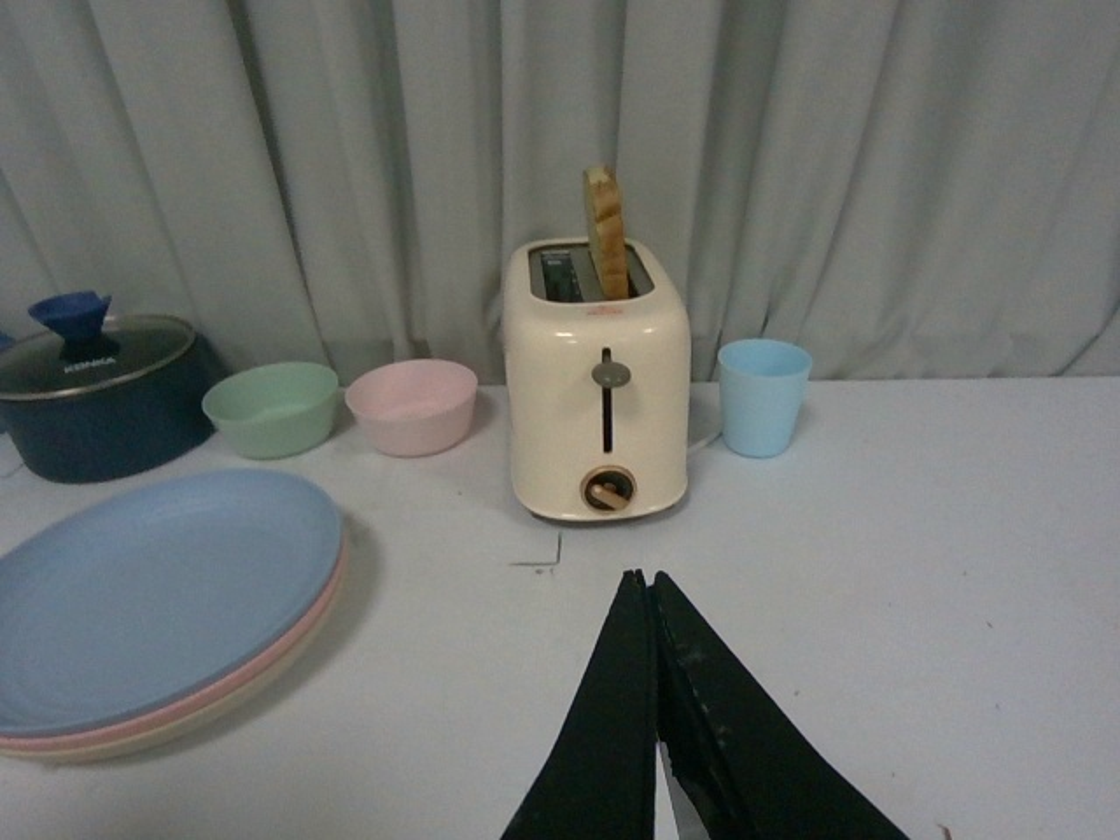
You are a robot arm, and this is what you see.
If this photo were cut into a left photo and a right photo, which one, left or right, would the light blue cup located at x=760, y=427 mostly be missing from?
Left.
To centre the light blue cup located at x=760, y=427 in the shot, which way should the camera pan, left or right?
Right.
